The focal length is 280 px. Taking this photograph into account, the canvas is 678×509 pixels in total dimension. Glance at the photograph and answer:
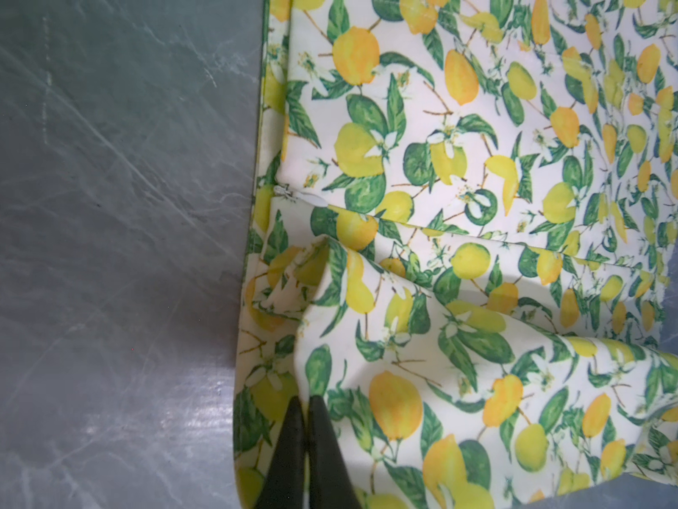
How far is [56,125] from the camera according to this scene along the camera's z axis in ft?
0.299

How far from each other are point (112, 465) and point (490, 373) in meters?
0.166

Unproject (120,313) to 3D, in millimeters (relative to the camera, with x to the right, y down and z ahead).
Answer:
(-88, 22, 106)

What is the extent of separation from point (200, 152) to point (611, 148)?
260mm

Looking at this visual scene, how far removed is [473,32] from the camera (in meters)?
0.158

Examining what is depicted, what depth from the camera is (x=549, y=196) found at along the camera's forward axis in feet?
0.606

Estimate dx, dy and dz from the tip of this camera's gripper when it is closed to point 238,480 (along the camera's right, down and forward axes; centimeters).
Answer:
(-2.6, 2.8, 0.8)

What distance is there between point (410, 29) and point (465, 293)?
13.1 cm

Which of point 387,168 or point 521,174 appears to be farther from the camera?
point 521,174

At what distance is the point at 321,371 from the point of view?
10.4cm

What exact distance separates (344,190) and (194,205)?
0.067 meters

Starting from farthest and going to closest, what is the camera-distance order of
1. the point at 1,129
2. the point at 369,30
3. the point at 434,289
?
1. the point at 434,289
2. the point at 369,30
3. the point at 1,129

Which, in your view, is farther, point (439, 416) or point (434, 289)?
point (434, 289)

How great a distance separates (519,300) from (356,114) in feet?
0.477

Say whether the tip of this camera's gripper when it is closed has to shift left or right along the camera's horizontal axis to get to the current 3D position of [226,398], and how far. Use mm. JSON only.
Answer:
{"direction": "left", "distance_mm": 41}

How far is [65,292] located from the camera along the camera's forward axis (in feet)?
0.318

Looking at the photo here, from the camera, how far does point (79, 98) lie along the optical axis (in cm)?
9.3

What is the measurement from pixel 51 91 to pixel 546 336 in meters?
0.237

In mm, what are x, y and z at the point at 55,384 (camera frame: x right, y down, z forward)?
(-109, 47, 98)

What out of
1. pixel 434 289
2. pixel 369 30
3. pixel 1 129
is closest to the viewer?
pixel 1 129

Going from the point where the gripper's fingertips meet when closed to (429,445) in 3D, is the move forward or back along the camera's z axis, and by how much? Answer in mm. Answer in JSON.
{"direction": "forward", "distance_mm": 28}

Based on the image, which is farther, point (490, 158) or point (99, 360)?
point (490, 158)

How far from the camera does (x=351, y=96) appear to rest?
131mm

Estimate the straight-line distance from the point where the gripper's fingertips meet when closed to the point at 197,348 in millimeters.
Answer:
58

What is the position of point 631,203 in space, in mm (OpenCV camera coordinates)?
(214, -36, 236)

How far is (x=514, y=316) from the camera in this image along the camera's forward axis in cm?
18.7

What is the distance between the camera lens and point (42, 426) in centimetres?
9.7
